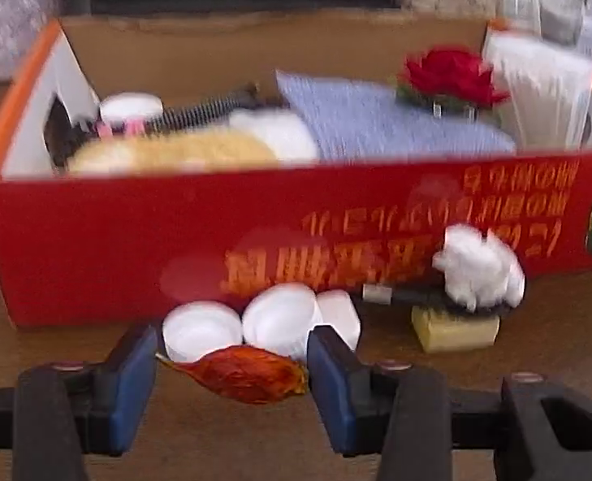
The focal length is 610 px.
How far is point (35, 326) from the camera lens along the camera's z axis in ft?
0.749

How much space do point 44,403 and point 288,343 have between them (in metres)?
0.139

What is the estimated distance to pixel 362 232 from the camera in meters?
0.233

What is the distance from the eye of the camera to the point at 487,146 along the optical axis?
0.909ft

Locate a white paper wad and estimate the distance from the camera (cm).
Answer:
[479, 268], 22.0 cm

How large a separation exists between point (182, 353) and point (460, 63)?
202 mm

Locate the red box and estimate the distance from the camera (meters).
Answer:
(158,243), 0.216 meters

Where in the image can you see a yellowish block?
(455, 331)

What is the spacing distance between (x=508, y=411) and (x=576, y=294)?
20.2 centimetres

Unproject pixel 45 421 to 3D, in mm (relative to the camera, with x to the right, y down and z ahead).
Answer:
(-35, 27, 80)

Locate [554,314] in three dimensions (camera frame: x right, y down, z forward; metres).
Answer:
(0.118, 0.035, 0.258)

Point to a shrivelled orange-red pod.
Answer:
(239, 375)

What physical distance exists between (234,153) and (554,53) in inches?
8.10

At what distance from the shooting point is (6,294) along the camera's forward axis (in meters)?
0.217

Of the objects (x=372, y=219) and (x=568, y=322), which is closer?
(x=372, y=219)

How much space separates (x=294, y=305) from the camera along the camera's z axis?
9.02 inches

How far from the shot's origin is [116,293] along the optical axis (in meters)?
0.226

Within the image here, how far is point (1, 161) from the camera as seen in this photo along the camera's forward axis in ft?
0.683

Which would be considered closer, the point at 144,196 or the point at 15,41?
the point at 144,196

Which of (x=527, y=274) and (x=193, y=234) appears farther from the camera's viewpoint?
(x=527, y=274)

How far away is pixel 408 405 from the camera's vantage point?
9.1cm
